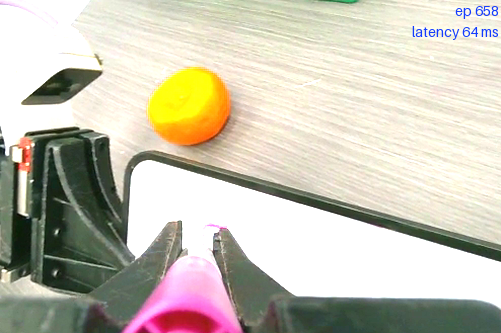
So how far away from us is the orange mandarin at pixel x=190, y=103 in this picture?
38.1 centimetres.

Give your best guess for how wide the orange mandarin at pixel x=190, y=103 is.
8.2 centimetres.

